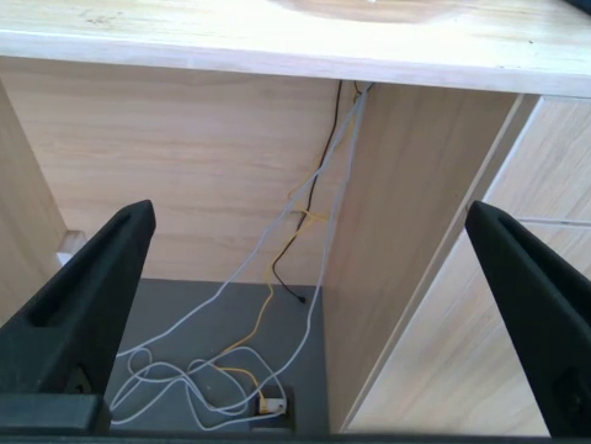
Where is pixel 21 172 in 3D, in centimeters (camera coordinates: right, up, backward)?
(-62.6, 11.4, -92.9)

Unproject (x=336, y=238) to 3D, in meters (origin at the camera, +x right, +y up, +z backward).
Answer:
(0.111, -0.044, -1.102)

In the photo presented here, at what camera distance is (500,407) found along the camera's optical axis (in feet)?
2.45

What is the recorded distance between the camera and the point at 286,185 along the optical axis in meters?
1.03

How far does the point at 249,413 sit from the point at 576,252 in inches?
34.79

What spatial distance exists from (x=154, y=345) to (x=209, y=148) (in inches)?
23.26

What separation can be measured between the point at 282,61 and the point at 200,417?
1.01 meters

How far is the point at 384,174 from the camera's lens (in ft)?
2.25

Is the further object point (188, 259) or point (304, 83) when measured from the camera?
point (188, 259)

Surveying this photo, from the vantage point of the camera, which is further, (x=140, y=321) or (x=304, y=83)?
(x=140, y=321)

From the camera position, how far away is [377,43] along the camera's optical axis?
0.979ft

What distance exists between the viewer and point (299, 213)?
109.7 cm

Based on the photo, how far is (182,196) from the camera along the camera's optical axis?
1.06m

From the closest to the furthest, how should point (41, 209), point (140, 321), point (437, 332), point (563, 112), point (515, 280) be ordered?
point (515, 280) < point (563, 112) < point (437, 332) < point (41, 209) < point (140, 321)

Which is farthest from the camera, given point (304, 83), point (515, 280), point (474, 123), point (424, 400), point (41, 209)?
point (41, 209)

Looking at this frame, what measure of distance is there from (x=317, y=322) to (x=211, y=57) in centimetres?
105.6

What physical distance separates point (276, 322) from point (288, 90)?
2.230 feet

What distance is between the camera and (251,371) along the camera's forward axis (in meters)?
1.13

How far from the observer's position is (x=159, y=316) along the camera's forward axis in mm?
1216

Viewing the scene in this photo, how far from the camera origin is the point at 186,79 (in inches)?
33.16

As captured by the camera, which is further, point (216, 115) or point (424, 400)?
point (216, 115)

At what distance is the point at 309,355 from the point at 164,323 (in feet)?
1.43

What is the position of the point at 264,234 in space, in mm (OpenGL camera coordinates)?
(-87, -36, -1158)
